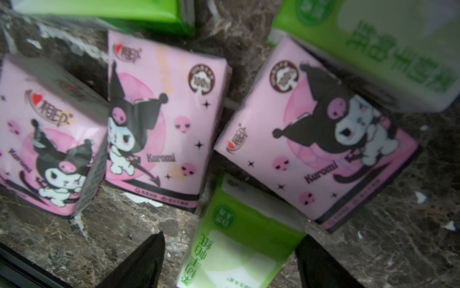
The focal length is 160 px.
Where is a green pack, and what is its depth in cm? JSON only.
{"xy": [236, 249], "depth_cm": 8.7}
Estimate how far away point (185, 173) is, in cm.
7.9
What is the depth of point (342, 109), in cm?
6.3
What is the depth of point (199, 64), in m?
0.063
